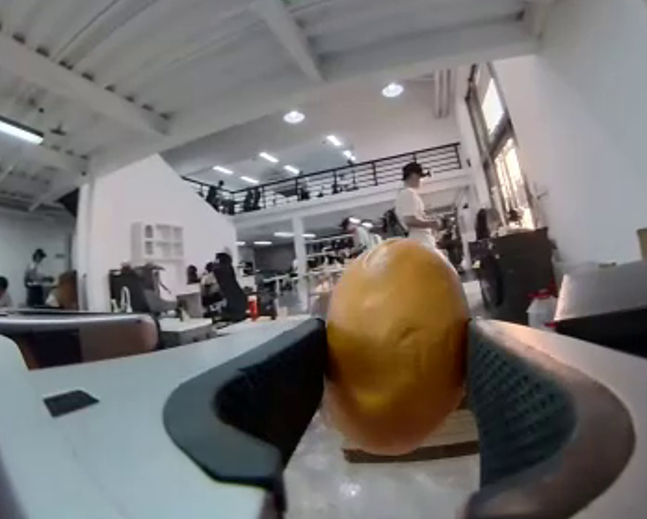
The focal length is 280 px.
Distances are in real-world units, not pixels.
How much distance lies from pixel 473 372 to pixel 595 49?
2.283 meters

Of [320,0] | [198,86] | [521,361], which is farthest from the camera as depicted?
[198,86]

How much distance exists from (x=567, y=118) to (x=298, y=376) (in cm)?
274.5

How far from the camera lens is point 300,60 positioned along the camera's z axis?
1958mm

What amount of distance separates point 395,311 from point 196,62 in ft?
9.677

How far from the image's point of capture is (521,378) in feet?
0.213

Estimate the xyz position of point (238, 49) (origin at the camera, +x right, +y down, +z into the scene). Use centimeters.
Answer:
(-83.3, -174.2, 202.4)

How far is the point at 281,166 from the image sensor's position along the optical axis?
17.660 feet

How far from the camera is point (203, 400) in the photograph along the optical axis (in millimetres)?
60

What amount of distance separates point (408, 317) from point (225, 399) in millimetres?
59

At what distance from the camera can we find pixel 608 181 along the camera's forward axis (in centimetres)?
128.1

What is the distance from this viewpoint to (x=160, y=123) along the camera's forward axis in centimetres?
298.9

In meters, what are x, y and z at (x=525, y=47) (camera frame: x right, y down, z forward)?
(1.828, -1.908, 1.664)

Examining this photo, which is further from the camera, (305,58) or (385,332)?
(305,58)

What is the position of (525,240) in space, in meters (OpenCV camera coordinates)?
(1.687, -0.079, 2.015)

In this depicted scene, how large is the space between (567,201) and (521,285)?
0.957m

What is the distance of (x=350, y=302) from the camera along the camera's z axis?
0.104 m

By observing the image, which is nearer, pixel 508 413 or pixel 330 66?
pixel 508 413

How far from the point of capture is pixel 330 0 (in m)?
1.536

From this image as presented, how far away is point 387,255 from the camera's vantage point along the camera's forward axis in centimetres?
10.2

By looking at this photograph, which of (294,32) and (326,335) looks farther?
(294,32)

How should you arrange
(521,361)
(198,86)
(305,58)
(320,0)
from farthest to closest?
(198,86) → (305,58) → (320,0) → (521,361)

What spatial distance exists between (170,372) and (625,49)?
6.882 ft
